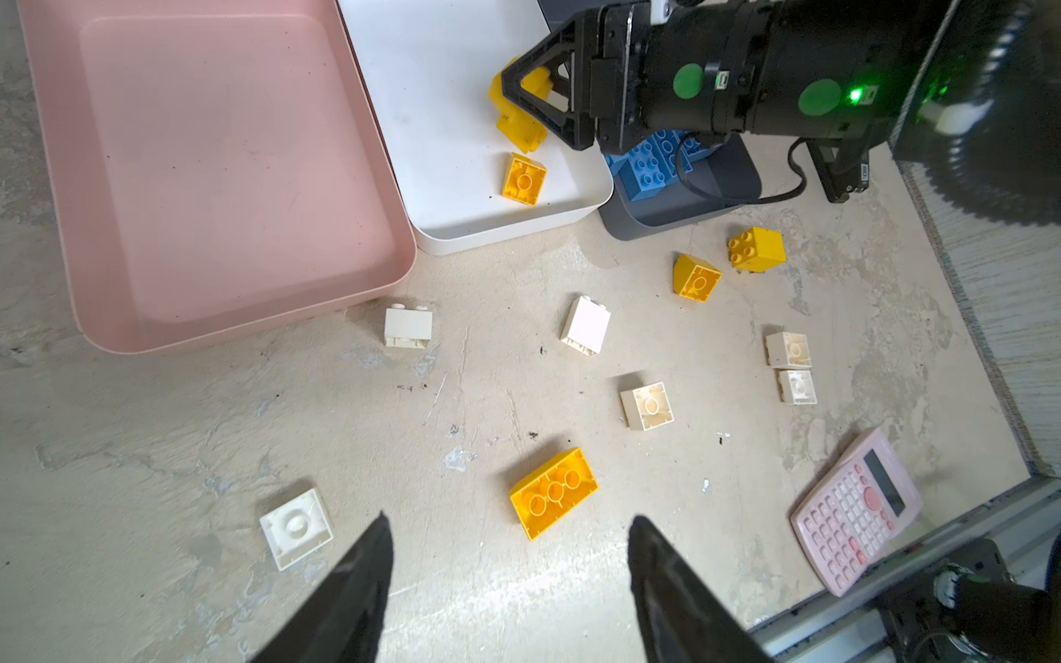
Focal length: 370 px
Prompt: Taking error as where the robot ended minus where it should be, in image x increasing rightward: if it should be at the white lego at (296, 528) but ended at the long yellow lego at (554, 493), is the error negative or positive? Return JSON.
Response: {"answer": "positive"}

Prompt: Taking horizontal pixel position as a number rising toward the right, does the long yellow lego at (554, 493) score higher than the white lego at (296, 528)? Return JSON.
Response: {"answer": "yes"}

